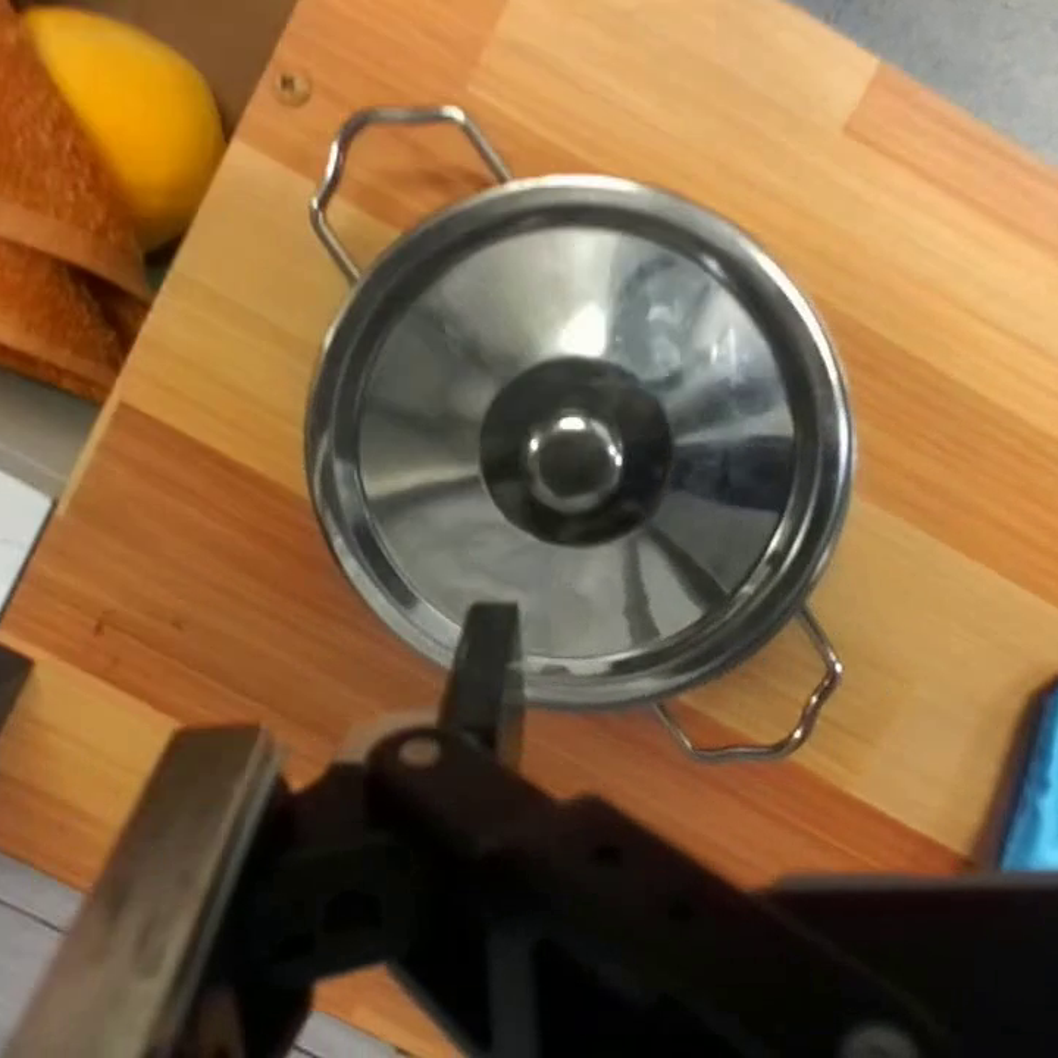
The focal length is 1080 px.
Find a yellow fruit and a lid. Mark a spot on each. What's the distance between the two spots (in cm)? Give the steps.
Yellow fruit: pixel (138, 97), depth ≈ 27.2 cm
Lid: pixel (582, 431), depth ≈ 20.8 cm
Gap across the image ≈ 14.6 cm
Depth gap = 27.2 − 20.8 = 6.4 cm
Straight-line distance = √(gap across the image² + depth gap²) = √(14.6² + 6.4²) = 15.9 cm
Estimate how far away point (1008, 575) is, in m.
0.243
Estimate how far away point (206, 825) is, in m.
0.097
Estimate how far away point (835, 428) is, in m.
0.200
